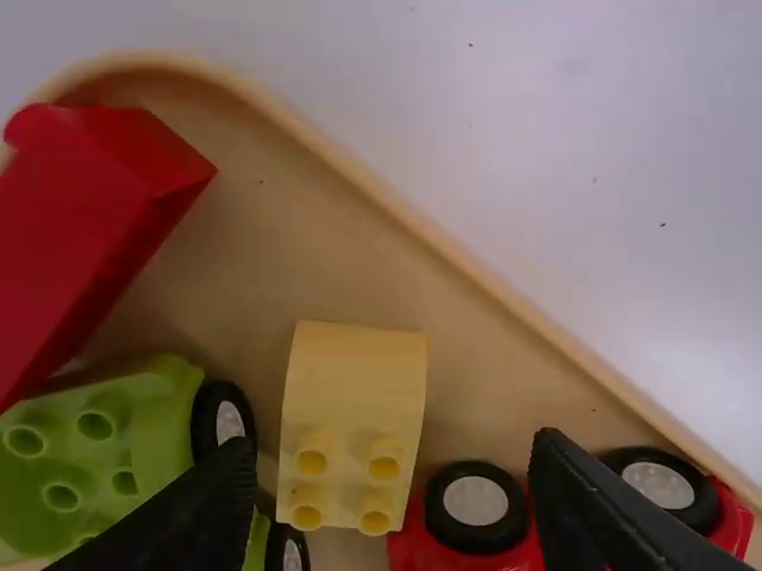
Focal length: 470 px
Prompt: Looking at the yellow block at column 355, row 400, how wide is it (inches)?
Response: 1.3 inches

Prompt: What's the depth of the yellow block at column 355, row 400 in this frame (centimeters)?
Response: 10.5 centimeters

